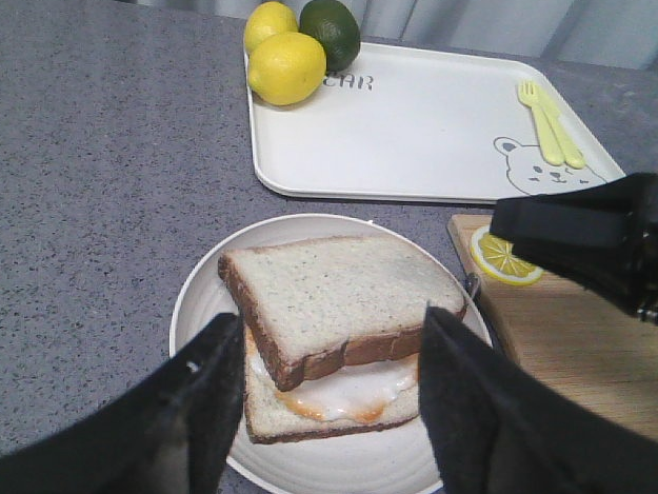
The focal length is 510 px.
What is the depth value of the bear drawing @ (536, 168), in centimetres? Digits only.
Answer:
52.4
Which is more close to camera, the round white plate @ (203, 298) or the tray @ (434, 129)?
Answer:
round white plate
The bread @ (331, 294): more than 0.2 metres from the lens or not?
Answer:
Yes.
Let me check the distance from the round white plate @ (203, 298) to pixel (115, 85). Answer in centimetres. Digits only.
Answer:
26.5
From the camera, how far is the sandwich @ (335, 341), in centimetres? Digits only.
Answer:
28.7
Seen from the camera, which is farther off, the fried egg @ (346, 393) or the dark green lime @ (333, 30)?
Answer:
dark green lime
